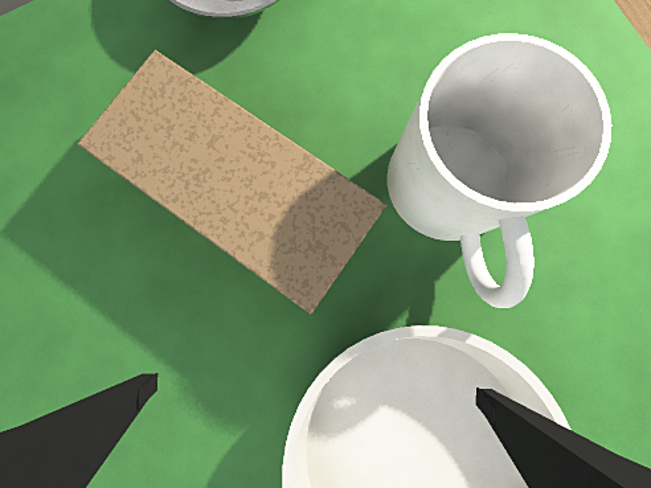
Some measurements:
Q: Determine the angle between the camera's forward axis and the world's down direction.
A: about 6°
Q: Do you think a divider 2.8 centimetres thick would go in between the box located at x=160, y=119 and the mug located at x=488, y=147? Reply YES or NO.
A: NO
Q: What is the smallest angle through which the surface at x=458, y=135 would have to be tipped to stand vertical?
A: about 90°
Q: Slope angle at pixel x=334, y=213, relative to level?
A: about 0°
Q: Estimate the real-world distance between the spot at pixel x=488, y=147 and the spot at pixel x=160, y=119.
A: about 18.5 centimetres
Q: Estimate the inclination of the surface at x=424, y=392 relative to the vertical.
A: about 90°
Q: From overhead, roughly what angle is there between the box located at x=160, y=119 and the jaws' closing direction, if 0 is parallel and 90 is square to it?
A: about 33°
